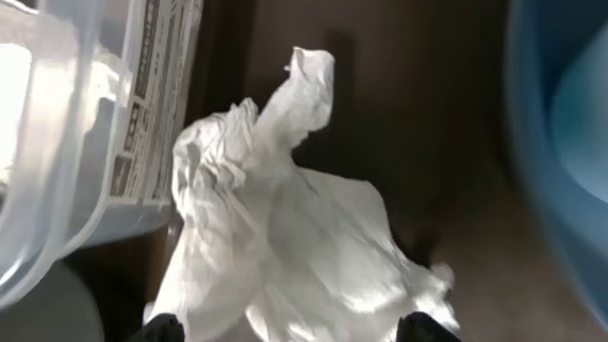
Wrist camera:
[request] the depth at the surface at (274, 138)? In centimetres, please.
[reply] Around 14 centimetres.
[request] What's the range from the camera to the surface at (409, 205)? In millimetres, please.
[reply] Depth: 162 millimetres.
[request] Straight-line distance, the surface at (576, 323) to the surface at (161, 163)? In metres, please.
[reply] Just about 0.14 metres.
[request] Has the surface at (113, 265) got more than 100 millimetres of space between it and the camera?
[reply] yes
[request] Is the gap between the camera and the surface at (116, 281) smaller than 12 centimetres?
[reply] no
